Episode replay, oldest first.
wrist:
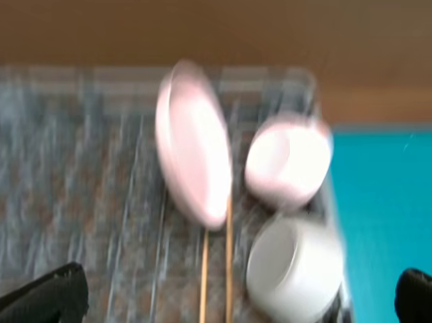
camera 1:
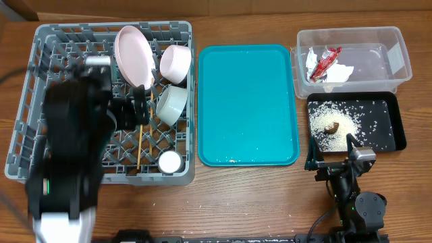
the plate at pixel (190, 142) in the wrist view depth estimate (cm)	41.5
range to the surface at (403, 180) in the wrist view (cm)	48.4
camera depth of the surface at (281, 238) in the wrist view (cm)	33.4
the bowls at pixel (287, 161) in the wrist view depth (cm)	38.1
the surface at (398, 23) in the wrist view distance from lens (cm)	50.6
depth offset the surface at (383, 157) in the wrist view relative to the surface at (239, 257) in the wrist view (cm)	8.6
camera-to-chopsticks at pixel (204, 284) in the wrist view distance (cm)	40.6
